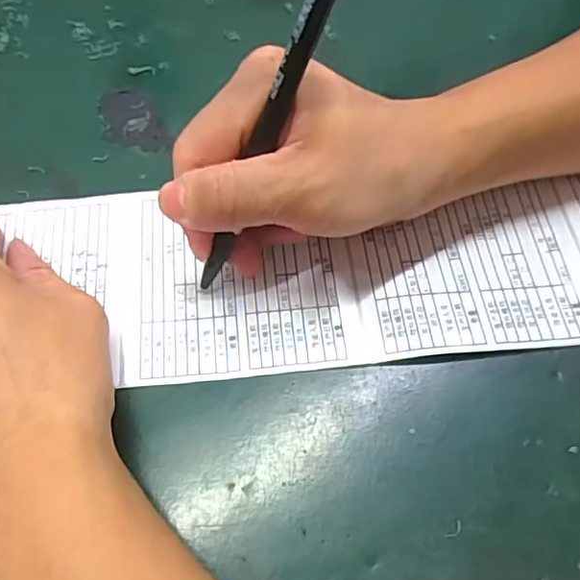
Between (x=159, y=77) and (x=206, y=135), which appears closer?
(x=206, y=135)

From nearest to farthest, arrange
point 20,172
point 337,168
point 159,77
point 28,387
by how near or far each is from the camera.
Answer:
point 28,387, point 337,168, point 20,172, point 159,77

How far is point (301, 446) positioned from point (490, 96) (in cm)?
15.7

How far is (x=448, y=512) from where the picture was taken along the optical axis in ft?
0.69

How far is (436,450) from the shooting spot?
224 mm

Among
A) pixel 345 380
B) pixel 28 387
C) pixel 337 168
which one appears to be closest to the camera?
pixel 28 387

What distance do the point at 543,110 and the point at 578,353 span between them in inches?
3.86

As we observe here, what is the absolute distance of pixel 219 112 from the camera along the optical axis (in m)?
0.22

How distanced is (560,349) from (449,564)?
0.328 feet

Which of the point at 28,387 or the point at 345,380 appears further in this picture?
the point at 345,380

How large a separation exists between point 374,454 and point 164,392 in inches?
3.44

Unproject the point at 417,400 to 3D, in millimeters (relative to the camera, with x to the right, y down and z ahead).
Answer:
(50, 45, 232)

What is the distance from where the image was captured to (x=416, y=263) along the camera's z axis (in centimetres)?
26.5

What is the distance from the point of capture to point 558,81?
0.813 feet

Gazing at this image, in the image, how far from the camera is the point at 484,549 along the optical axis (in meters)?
0.20

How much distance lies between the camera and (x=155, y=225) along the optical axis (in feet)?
0.92

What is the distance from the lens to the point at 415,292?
0.26 metres

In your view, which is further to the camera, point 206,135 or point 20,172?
point 20,172

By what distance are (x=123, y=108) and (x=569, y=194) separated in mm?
228

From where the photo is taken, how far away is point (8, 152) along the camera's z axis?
302 mm

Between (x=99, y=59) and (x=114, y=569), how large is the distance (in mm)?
282

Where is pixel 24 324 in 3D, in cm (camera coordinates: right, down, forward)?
(-9.0, 1.2, 19.5)

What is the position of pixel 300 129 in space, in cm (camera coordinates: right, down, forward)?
(0.3, -5.5, 21.3)
